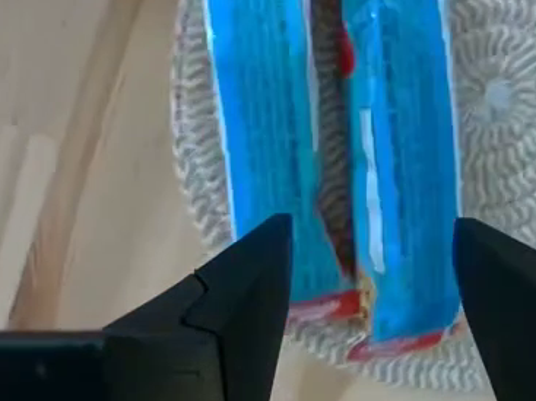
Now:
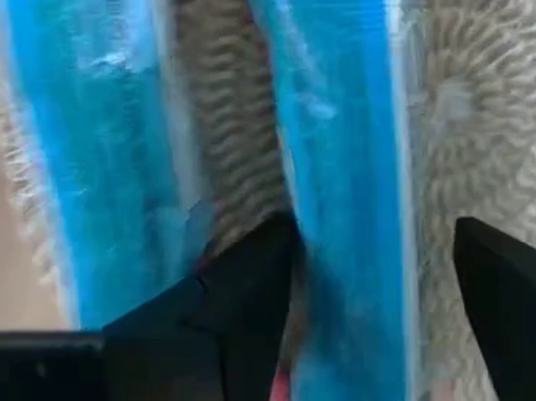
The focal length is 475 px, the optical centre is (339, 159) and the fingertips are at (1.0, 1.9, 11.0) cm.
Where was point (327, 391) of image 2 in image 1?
[392, 326]
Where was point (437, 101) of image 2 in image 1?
[485, 94]
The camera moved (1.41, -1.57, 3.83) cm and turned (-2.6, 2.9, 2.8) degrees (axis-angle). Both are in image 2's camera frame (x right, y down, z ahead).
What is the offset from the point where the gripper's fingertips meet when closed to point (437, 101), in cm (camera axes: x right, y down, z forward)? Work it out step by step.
In image 1: (485, 94)
Lens distortion: small
Without the rotation = (485, 94) rotated by (2.6, -2.9, -2.8) degrees = (456, 67)
Disparity in y = 67 − 101 = -34 px
Pixels from centre = 67 − 159 = -92 px
Depth = (focal length × move down − pixels from centre × move ahead) / disparity = (475 × (-1.57) − (-92) × 3.83) / (-34) = (-745.75 − (-352.36)) / (-34) = -393.39 / (-34) = 11.6 cm
Right of the camera = (x − centre x) × depth / focal length = (437 − 339) × 11.6 / 475 = 2.4 cm
Down from the camera = (y − centre y) × depth / focal length = (101 − 159) × 11.6 / 475 = -1.4 cm
Offset = (right, down, depth) − fingertips = (2.4, -1.4, 11.6) − (1.0, 1.9, 11.0) = (1.4, -3.3, 0.6) cm
Between the fingers? no
